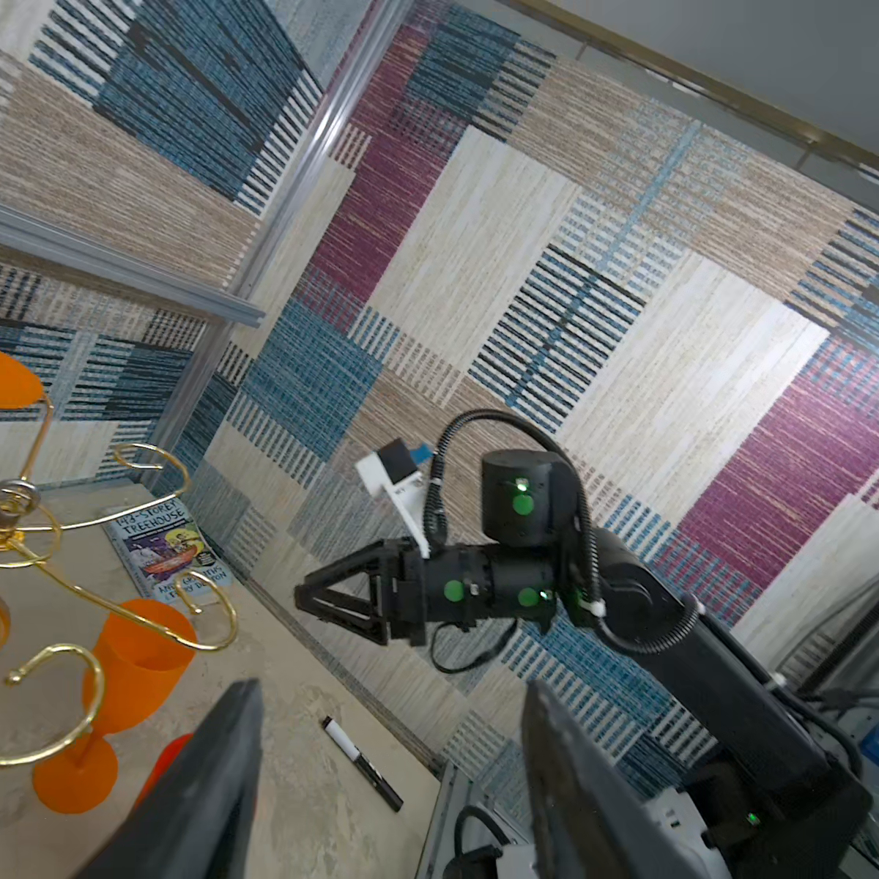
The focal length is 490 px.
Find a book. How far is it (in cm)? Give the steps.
Location: (160, 544)
Edge pixels: (131, 579), (204, 539)
Size in the image = √((204 − 131)² + (579 − 539)²) = 83 px
True size ≈ 12.9 cm
Depth = focal length × true size ÷ size in the image = 490 × 12.9 ÷ 83 = 76.2 cm
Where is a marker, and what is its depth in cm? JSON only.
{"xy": [330, 724], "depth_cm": 69.6}
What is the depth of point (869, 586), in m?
0.625
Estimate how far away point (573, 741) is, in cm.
7.6
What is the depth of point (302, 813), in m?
0.583
